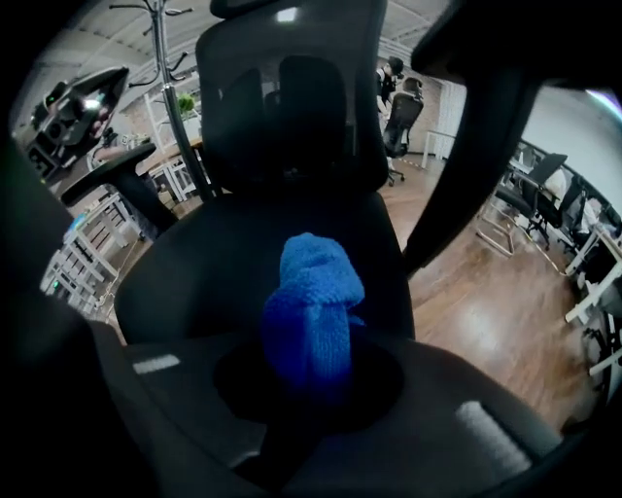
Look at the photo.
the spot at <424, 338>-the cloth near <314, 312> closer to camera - The cloth near <314, 312>.
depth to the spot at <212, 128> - 0.264 m.
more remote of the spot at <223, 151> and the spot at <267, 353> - The spot at <223, 151>.
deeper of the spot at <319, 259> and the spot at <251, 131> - The spot at <251, 131>.
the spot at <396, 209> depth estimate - 1.349 m.
